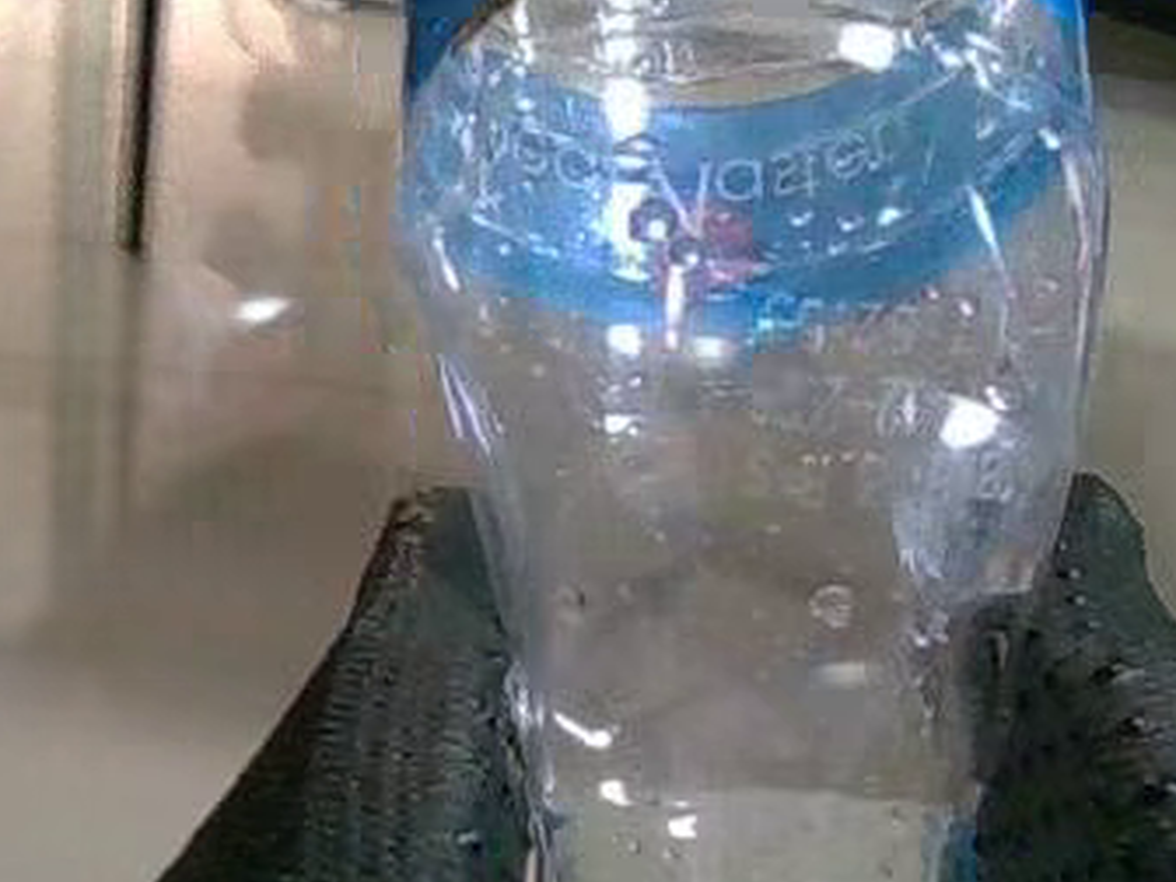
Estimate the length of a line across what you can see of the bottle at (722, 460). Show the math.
Real span ≈ 3.4 cm
Edge pixels: (477, 460), (1072, 460)
Span in the image = 1072 - 477 = 595 px
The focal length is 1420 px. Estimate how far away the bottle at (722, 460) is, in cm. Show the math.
Depth = focal length * real span / span in the image = 1420 * 3.4 / 595 = 8.1 cm
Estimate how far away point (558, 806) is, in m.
0.077
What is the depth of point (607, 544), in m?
0.079
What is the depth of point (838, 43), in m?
0.081
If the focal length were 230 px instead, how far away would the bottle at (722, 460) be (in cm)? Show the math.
Depth = focal length * real span / span in the image = 230 * 3.4 / 595 = 1.3 cm
